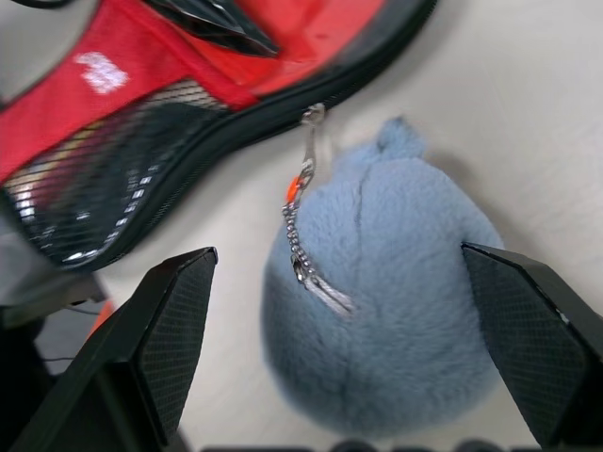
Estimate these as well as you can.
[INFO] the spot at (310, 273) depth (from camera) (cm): 10
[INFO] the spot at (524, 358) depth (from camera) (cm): 8
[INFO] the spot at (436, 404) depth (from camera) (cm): 9
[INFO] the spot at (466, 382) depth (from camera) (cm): 9
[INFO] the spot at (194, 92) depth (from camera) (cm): 17
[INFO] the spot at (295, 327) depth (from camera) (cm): 10
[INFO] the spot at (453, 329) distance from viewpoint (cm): 9
